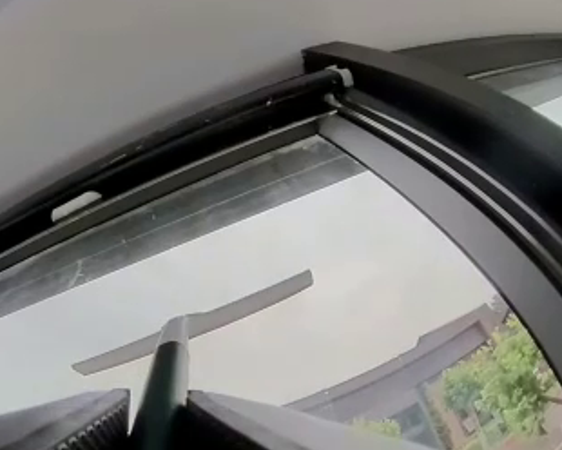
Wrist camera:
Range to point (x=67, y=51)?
28.6 cm or so.

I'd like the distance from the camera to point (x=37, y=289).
Depth: 31.1 cm.

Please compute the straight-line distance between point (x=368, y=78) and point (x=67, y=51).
roughly 42.2 cm

